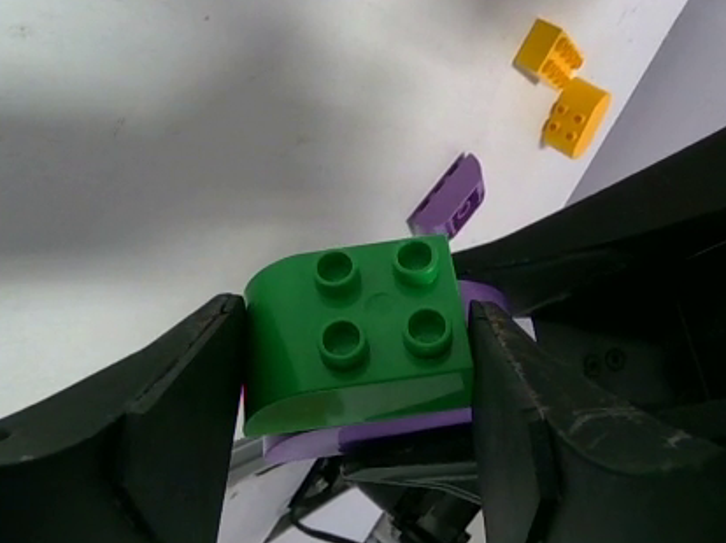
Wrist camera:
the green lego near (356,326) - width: 0.042 m
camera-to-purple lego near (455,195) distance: 0.461 m
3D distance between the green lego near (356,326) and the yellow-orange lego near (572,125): 0.479 m
